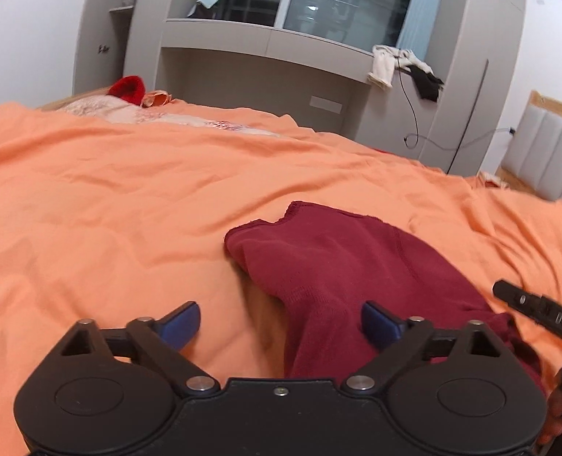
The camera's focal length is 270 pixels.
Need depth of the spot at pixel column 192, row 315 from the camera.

5.1 in

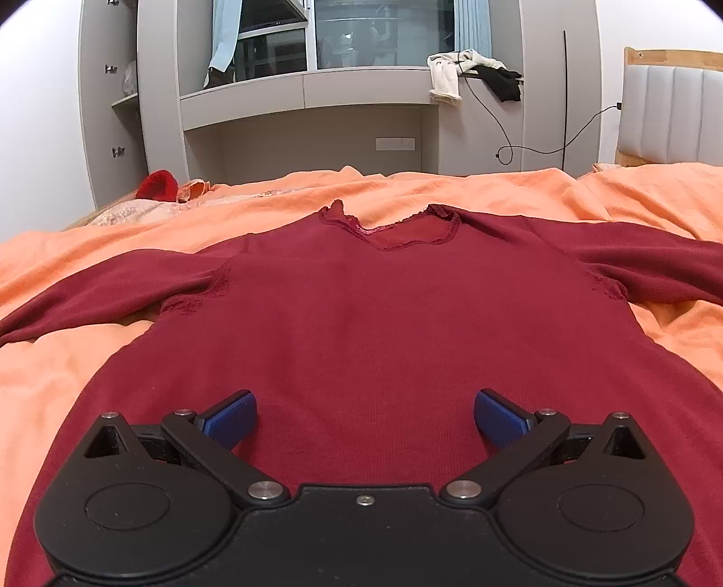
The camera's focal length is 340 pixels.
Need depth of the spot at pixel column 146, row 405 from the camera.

5.7 in

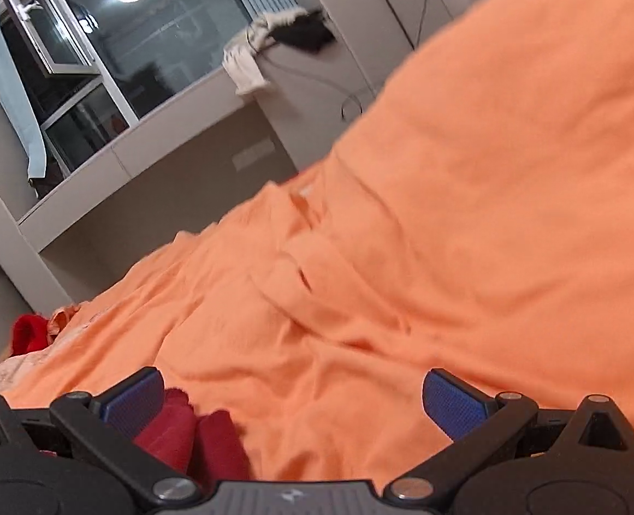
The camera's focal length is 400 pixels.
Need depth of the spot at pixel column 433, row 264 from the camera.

11.8 in

